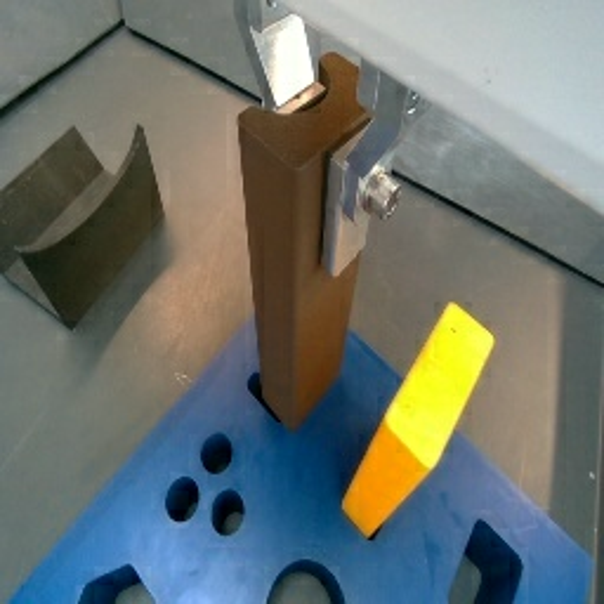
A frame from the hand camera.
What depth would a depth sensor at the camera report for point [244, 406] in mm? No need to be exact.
233
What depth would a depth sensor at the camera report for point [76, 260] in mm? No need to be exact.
287
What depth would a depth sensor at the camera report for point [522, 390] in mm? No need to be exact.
303
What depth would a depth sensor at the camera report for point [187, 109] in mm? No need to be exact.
437
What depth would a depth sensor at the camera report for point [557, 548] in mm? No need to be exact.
207
